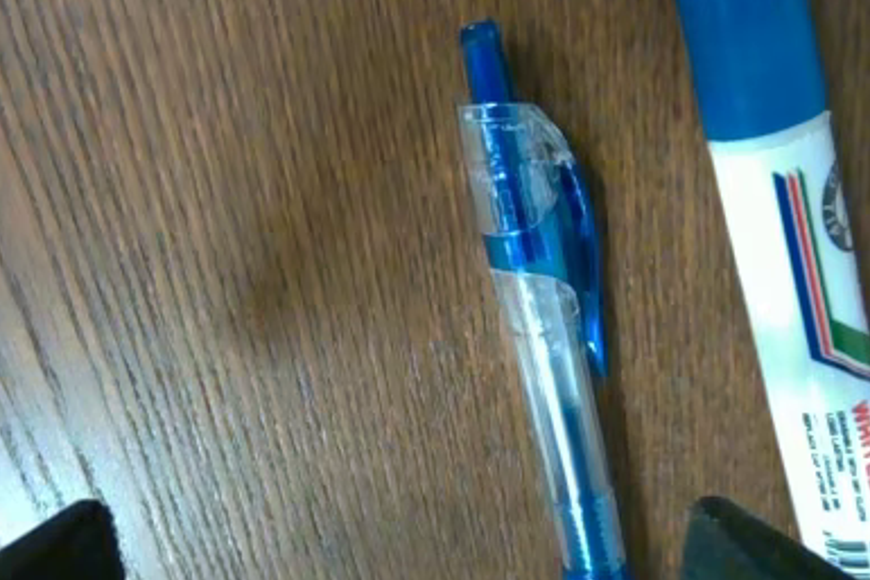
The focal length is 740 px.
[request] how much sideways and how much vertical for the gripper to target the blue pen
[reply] right by 0.7 in, up by 1.6 in
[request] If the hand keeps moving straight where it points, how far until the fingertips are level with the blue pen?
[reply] about 1.0 in
